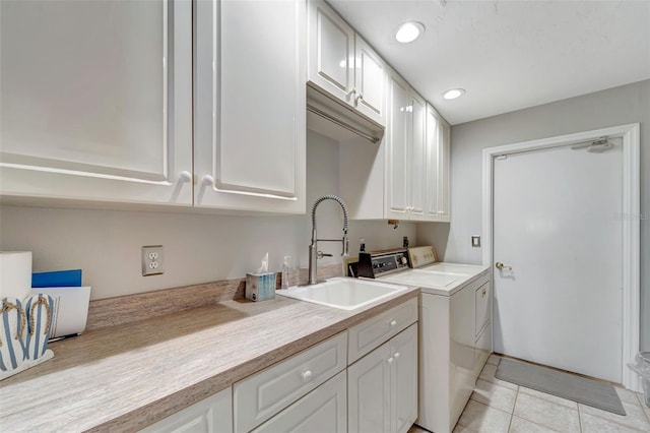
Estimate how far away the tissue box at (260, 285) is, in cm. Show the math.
Edges: (244, 287), (276, 287)
True size ≈ 15.0 cm
Size in pixels = 276 − 244 = 32 px
Focal length ≈ 280 px
Depth = focal length × true size ÷ size in pixels = 280 × 15.0 ÷ 32 = 131.2 cm
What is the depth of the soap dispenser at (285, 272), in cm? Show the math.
Edges: (286, 255), (286, 289)
True size ≈ 18.5 cm
Size in pixels = 289 − 255 = 34 px
Depth = focal length × true size ÷ size in pixels = 280 × 18.5 ÷ 34 = 152.4 cm
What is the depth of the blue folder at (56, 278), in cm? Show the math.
Edges: (31, 279), (82, 277)
True size ≈ 15.5 cm
Size in pixels = √((82 − 31)² + (279 − 277)²) = 51 px
Depth = focal length × true size ÷ size in pixels = 280 × 15.5 ÷ 51 = 85.1 cm
